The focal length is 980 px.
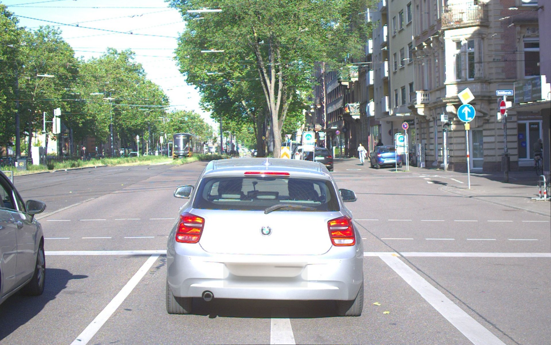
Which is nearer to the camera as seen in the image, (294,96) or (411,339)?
(411,339)

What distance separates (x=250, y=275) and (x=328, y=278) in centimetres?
65

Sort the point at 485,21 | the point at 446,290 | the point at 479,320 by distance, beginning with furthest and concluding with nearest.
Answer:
the point at 485,21
the point at 446,290
the point at 479,320

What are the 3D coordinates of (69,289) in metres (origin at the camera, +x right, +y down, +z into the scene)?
(-2.18, 1.27, 10.50)

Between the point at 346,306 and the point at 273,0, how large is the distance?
184 ft

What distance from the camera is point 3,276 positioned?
7.72 m

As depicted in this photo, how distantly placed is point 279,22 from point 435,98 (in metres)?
13.2

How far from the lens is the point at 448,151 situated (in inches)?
2273

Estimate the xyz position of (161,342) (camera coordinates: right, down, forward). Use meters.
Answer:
(-0.88, 1.36, 7.78)

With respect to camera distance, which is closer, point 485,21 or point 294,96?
point 485,21

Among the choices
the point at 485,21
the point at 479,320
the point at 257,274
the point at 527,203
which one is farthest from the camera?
the point at 485,21

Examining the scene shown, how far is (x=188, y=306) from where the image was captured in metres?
8.74

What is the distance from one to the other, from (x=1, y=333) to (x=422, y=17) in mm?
61210

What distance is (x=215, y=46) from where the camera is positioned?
237ft

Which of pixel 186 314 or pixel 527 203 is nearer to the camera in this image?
pixel 186 314

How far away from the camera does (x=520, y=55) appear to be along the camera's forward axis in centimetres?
5202

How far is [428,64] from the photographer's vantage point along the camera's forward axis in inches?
2576

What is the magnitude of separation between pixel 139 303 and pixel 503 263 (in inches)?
224

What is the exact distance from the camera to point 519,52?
52040 millimetres

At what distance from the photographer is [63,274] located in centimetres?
1169

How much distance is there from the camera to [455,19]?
52933mm

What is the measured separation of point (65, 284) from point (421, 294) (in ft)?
12.9

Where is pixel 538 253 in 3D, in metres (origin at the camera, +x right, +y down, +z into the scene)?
(3.89, 1.23, 14.46)
